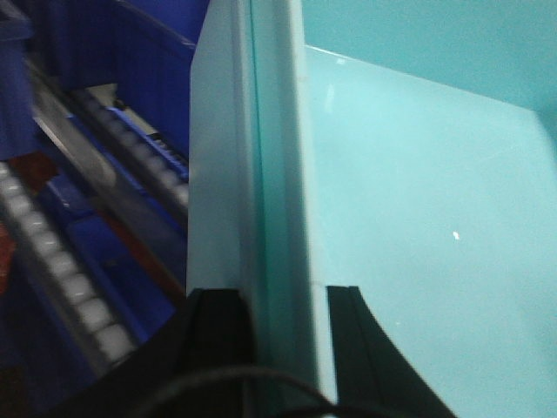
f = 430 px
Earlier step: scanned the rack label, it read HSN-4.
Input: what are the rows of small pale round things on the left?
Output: They look like the wheels of roller tracks.
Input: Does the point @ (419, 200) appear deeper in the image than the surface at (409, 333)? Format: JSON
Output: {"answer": true}
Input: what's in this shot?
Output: A close-up of a pale teal, smooth-walled container-like object with dark gripper parts at the bottom edge, and blurry roller tracks and dark blue plastic bins on the left.
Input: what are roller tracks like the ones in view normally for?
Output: sliding bins or boxes along
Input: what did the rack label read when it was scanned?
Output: HSN-4
